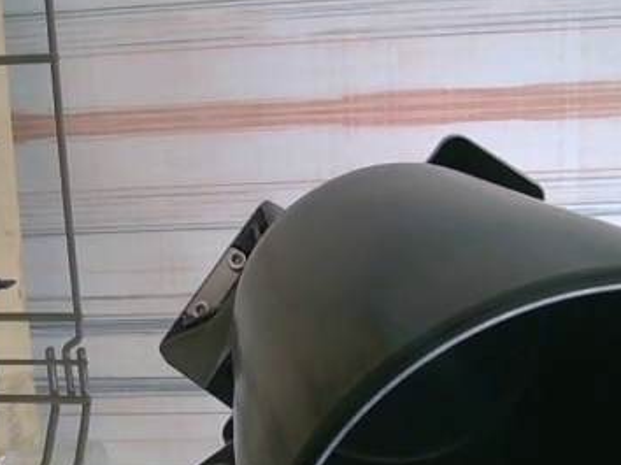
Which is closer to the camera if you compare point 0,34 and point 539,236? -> point 539,236
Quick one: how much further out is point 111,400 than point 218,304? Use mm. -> 548
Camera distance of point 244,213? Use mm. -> 743
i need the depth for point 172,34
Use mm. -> 719
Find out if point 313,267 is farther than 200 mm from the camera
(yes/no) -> No.
